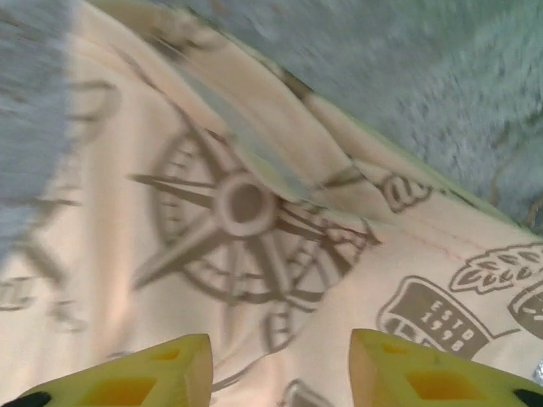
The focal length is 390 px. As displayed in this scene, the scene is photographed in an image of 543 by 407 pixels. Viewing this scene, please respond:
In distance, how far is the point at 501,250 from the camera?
5.20 inches

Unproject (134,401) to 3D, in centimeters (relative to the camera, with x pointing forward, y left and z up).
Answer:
(7.3, 2.6, -3.7)

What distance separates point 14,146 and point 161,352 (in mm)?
137

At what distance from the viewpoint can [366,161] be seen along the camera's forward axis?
0.145 m

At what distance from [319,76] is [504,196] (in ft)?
0.265

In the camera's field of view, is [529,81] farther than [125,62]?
No

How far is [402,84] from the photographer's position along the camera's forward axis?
0.144 meters

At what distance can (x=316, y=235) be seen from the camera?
148 mm

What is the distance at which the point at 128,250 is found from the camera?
15.7 cm

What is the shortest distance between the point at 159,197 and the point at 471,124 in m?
0.119

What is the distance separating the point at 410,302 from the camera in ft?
0.463

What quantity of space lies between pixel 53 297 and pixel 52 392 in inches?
4.56

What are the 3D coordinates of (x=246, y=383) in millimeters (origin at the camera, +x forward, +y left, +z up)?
(150, 10, -69)

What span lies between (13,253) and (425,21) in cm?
19.3

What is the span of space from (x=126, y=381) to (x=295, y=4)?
139 millimetres

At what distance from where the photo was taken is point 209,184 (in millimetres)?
149

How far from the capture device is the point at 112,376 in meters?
0.072

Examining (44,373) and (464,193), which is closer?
(464,193)

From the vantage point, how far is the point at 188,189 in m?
0.150

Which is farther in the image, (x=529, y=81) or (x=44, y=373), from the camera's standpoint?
(x=44, y=373)

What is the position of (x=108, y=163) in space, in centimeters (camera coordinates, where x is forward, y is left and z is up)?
(15.8, 6.6, 1.6)
